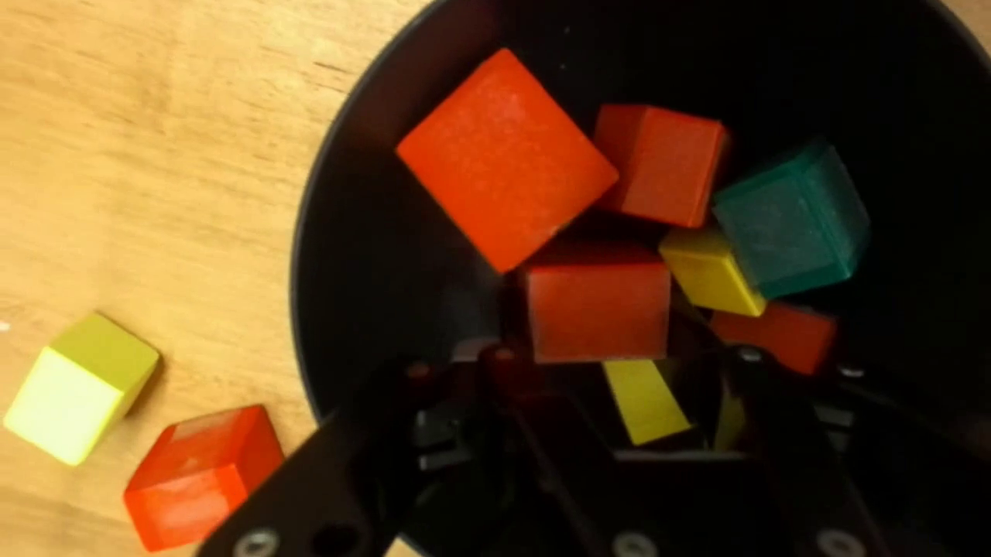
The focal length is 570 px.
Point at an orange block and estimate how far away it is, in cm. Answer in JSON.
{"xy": [500, 155], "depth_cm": 14.7}
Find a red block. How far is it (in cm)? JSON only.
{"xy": [662, 144], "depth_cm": 15.2}
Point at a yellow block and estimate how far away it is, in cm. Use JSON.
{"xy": [94, 366], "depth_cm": 18.3}
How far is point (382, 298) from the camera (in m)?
0.162
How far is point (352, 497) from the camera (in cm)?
8.5
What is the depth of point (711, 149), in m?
0.151
